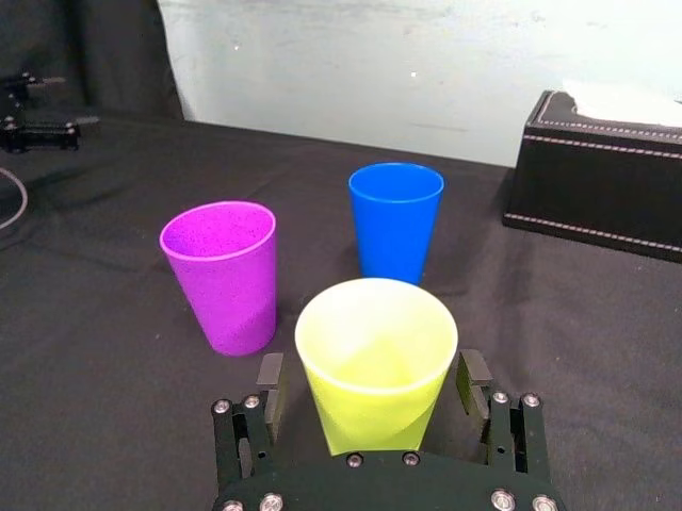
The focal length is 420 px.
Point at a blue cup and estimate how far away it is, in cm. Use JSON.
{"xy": [394, 192], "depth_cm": 31.6}
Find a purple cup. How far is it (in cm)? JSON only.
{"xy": [218, 245], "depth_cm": 26.8}
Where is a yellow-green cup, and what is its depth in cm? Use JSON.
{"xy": [375, 338], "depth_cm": 19.1}
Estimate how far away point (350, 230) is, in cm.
39.0
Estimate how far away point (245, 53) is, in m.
0.887
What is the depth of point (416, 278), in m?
0.307
